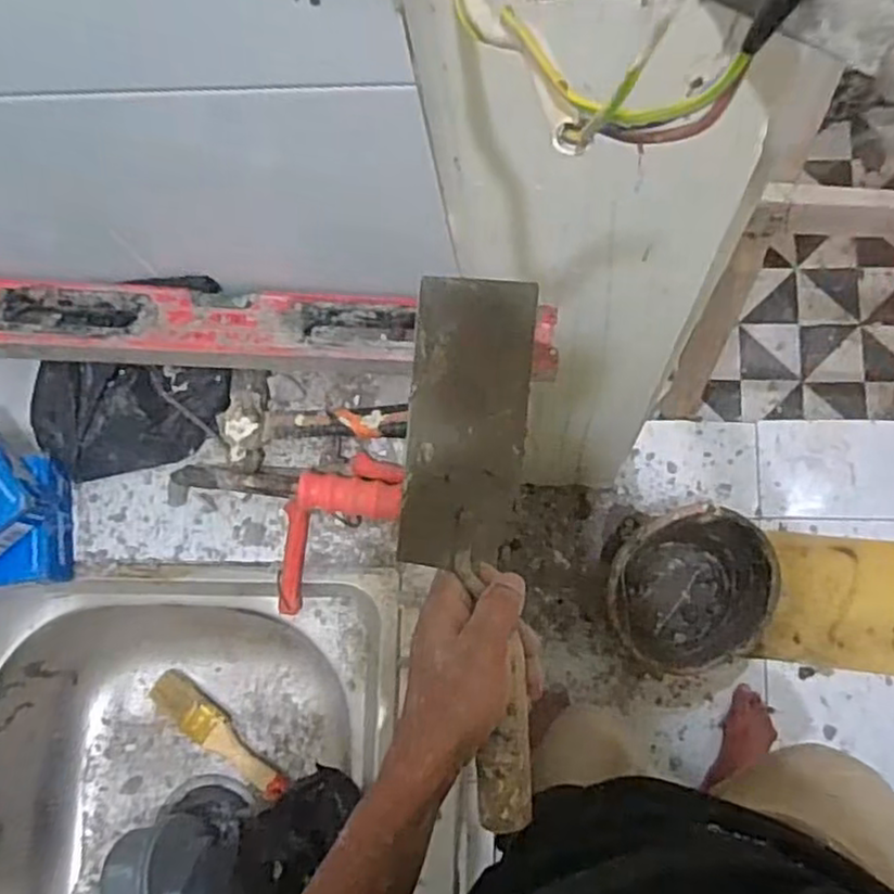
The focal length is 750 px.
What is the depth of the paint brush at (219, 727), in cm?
73.1
